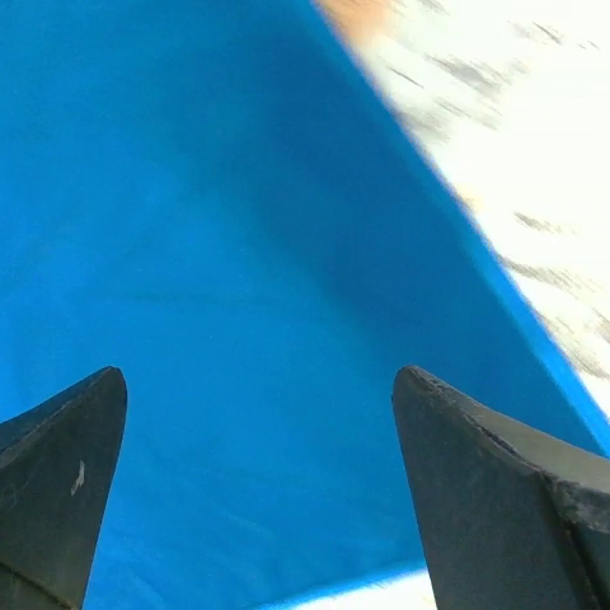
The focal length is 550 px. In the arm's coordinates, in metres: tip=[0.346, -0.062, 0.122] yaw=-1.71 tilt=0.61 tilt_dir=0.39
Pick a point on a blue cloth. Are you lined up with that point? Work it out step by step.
Blue cloth: pixel (52, 189)
Going straight down, the gripper lands at: (345, 267)
Error right in the image ~ -0.156 m
Error up in the image ~ 0.029 m
Image right, in the arm's axes = (cos(yaw), sin(yaw)) = (cos(-1.71), sin(-1.71)) = (-0.139, -0.990)
Image up, in the arm's axes = (-sin(yaw), cos(yaw)) = (0.990, -0.139)
Move = error right * image right + error up * image up = -0.156 * (-0.139, -0.990) + 0.029 * (0.990, -0.139) = (0.050, 0.150) m
New position = tip + move = (0.346, -0.062) + (0.050, 0.150) = (0.396, 0.088) m
Distance to move = sqrt(0.050**2 + 0.150**2) = 0.158 m
Lined up (within 0.02 m)? 0.158 >= 0.02, so no
